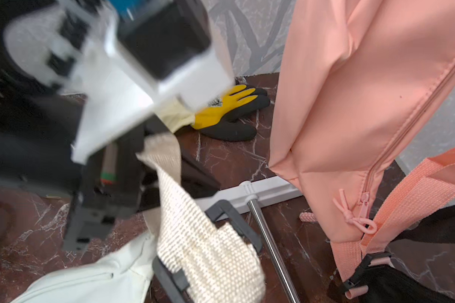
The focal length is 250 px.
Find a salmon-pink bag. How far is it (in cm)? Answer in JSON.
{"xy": [391, 29], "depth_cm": 17.0}
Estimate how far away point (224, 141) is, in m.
0.479
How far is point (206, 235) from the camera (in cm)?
8.9
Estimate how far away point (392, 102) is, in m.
0.206
